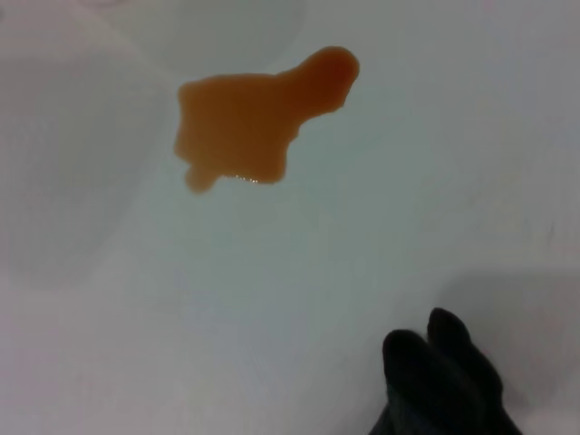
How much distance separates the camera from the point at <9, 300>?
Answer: 230 millimetres.
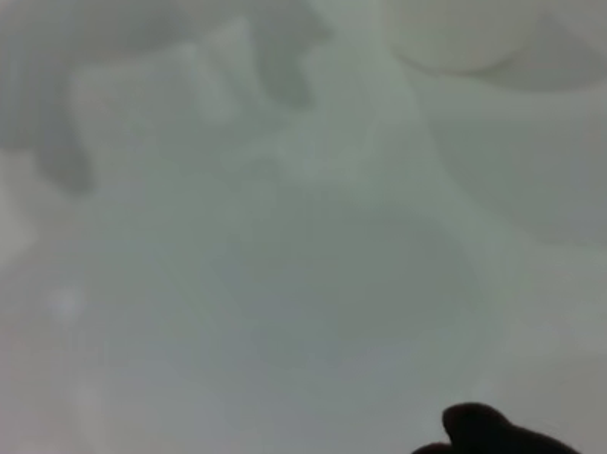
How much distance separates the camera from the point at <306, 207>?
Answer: 273 millimetres.
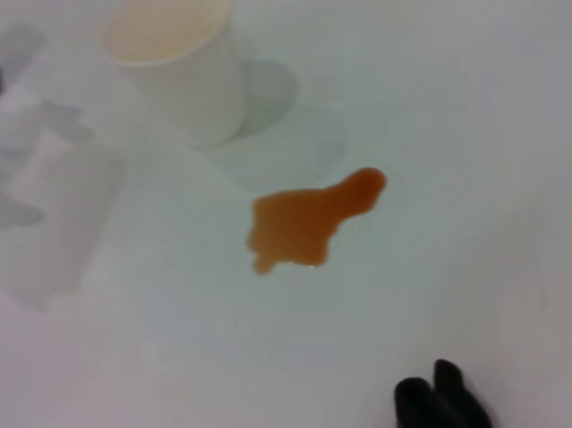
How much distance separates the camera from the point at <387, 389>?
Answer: 264 millimetres.
